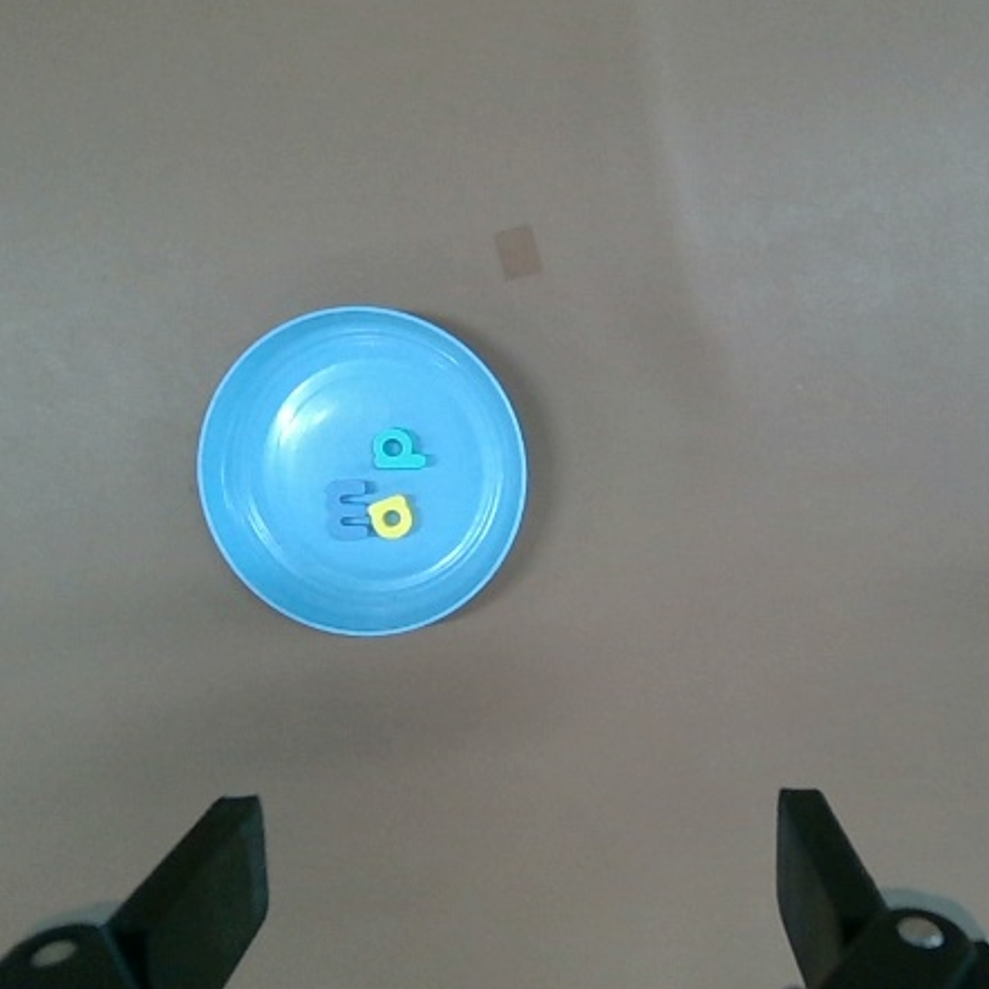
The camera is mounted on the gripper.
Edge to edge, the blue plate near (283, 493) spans 198 millimeters.
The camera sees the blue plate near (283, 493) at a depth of 538 millimeters.
